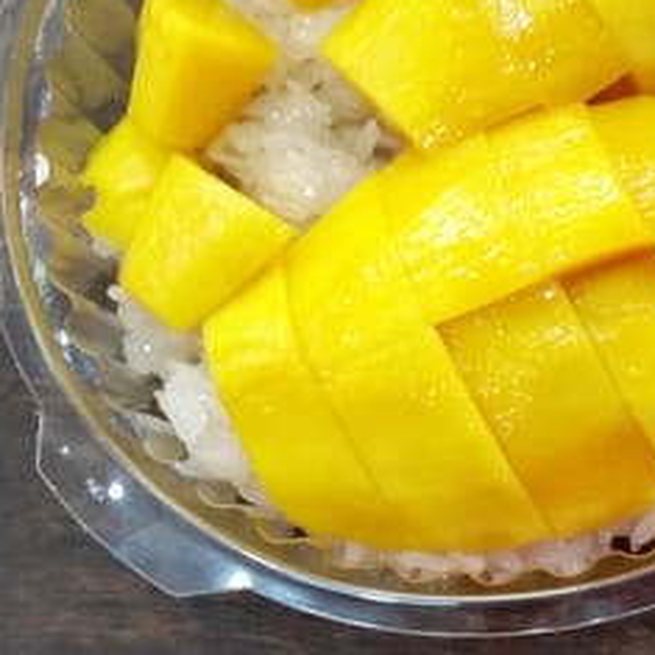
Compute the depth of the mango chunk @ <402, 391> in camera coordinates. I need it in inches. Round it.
13 in
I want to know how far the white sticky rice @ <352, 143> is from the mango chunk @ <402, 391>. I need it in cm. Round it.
5 cm
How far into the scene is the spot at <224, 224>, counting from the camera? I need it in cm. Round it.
34 cm
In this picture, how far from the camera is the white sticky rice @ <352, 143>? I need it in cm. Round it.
36 cm
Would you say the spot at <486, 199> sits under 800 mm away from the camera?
yes
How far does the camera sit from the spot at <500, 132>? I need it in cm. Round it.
33 cm
